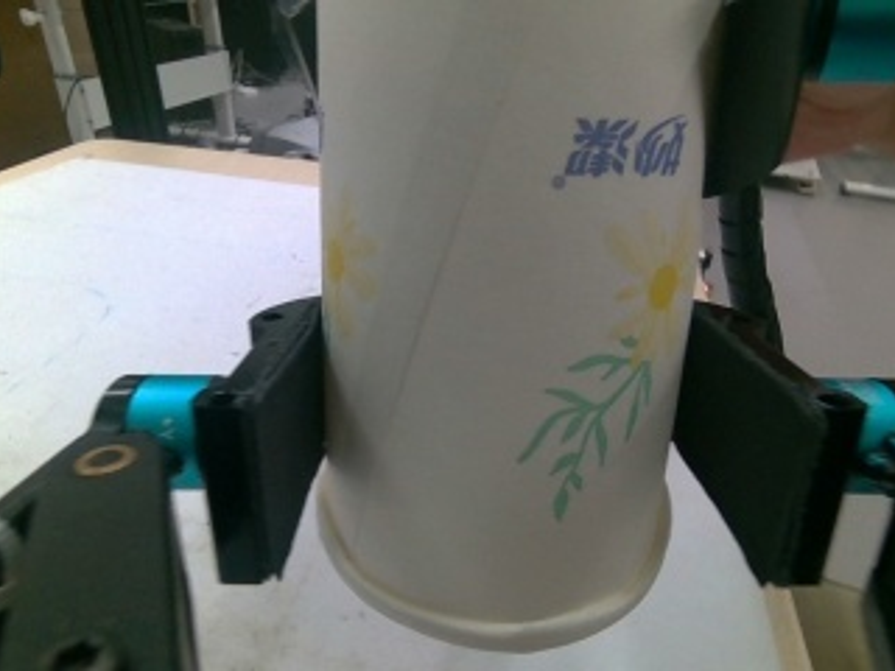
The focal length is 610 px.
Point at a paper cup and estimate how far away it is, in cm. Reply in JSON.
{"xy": [513, 160], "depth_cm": 6.6}
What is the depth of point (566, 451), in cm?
7.9
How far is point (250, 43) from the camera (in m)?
3.23
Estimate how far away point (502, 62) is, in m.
0.06
